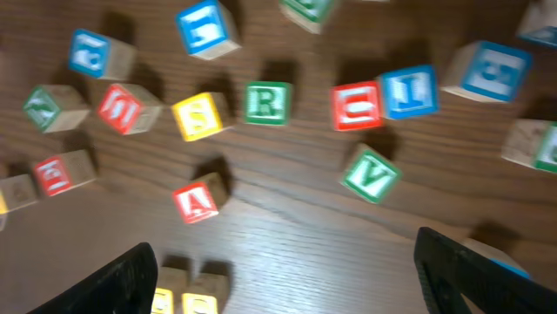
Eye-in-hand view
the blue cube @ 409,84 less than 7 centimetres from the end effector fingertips no
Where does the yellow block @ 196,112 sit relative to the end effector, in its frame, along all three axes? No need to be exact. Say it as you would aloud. left by six centimetres, up by one centimetre and forward by thirteen centimetres
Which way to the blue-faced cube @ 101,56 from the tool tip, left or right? left
